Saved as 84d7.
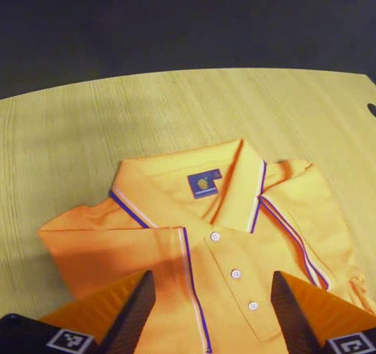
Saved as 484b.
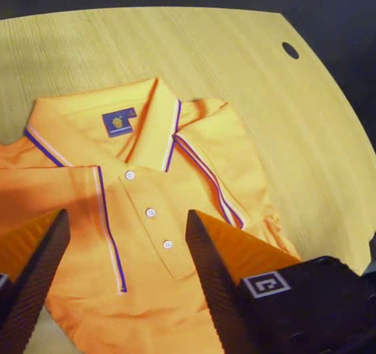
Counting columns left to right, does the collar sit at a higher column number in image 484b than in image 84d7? no
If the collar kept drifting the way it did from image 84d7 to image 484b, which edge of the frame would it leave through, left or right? left
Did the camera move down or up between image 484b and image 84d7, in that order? up
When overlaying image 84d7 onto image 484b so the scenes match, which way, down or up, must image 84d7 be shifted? up
